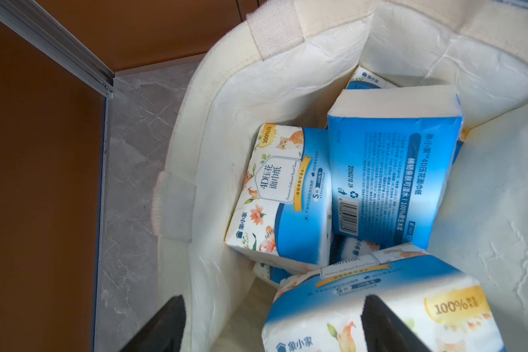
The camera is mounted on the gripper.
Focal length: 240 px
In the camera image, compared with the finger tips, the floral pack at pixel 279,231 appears higher.
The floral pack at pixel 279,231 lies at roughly 20.4 cm from the camera.
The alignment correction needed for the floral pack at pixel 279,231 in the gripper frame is 0.2 cm right and 4.4 cm down.
